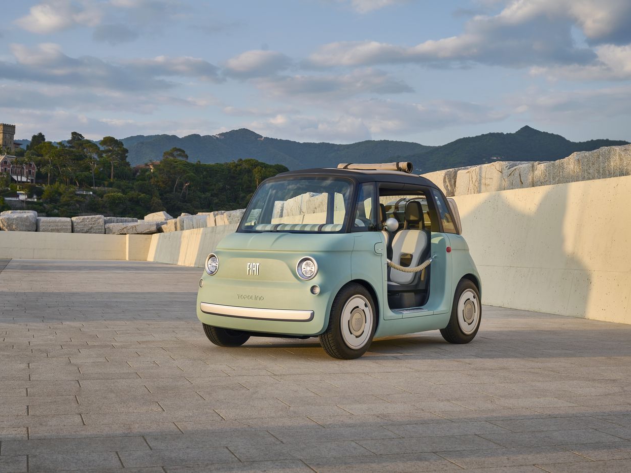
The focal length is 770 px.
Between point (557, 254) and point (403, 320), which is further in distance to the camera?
point (557, 254)

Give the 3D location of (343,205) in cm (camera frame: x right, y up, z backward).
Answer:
(26, 29, -731)

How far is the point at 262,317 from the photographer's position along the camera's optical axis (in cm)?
680

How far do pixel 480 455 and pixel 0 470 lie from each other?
225cm

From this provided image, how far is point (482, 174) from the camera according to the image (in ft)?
50.9

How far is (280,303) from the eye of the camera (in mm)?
6748

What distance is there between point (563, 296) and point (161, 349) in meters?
6.98

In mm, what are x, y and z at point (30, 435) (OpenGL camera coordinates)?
(-1494, -1043, -4046)

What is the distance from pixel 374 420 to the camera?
4.58 metres

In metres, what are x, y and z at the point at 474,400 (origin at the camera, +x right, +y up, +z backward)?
(1.08, -1.12, -5.22)

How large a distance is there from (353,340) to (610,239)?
583cm

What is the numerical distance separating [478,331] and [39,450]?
22.3 ft

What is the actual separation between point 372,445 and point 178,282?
17921 mm

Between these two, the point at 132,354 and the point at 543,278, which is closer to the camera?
the point at 132,354

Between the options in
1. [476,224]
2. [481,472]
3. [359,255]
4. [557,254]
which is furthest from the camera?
[476,224]

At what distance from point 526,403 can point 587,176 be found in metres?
8.80

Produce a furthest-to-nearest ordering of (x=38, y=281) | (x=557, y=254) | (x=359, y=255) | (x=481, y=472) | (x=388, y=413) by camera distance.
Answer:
(x=38, y=281) → (x=557, y=254) → (x=359, y=255) → (x=388, y=413) → (x=481, y=472)

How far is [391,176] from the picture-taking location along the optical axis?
25.5 feet

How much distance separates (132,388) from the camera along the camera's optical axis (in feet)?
17.8

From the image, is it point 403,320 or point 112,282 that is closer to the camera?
point 403,320

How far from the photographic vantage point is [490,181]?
1526 centimetres

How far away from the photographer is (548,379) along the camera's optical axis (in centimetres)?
615

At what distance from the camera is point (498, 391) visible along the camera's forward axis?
558 cm
